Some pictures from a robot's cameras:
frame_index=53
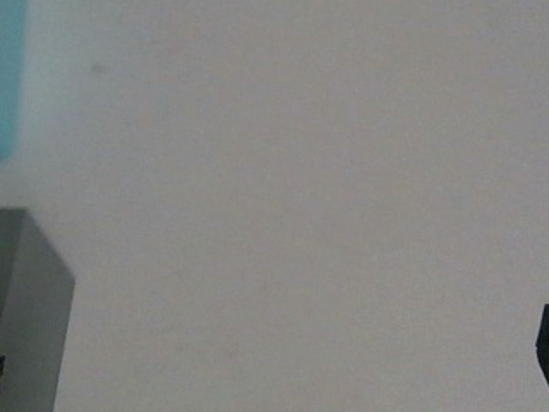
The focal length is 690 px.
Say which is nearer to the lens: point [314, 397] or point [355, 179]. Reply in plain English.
Point [314, 397] is closer to the camera.
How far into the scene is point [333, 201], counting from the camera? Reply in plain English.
I'd say 14.7 in.
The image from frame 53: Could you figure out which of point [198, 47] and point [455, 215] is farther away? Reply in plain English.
Point [198, 47], I'd say.
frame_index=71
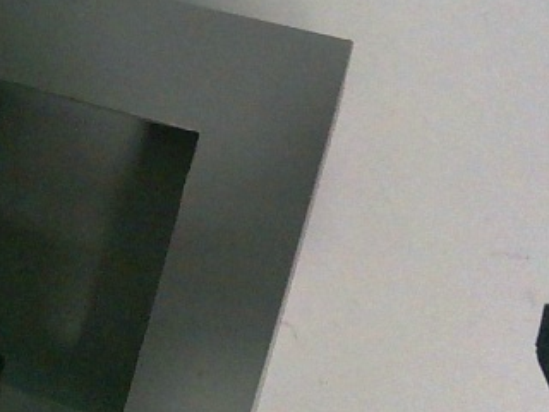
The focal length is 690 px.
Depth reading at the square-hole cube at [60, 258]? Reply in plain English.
The square-hole cube at [60, 258] sits about 5.0 in away.
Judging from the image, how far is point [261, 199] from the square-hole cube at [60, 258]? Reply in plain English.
I get 1.7 in.
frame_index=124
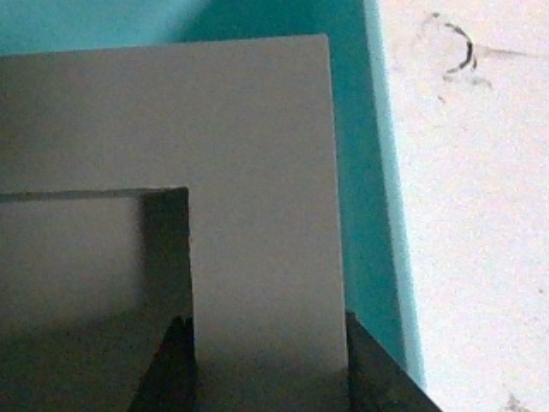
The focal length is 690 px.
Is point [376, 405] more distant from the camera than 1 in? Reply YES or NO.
YES
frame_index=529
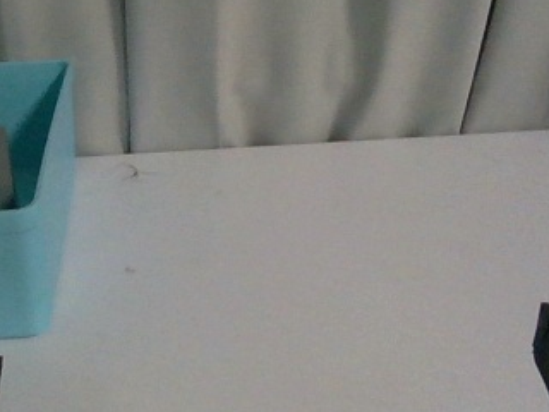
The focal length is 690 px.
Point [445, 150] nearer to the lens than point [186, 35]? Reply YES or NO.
NO
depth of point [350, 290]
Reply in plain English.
Roughly 19.0 in.
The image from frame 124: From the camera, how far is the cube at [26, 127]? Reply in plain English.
The cube at [26, 127] sits about 3.5 in away.
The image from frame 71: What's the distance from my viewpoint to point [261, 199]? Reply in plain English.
4.3 in.
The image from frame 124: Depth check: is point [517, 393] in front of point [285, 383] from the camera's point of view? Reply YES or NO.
NO
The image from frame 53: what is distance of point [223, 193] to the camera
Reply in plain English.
Point [223, 193] sits about 14.8 in away.
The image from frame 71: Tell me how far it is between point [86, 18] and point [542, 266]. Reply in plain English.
I'd say 5.2 in.
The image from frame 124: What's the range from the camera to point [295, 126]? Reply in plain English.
3.6 in from the camera.
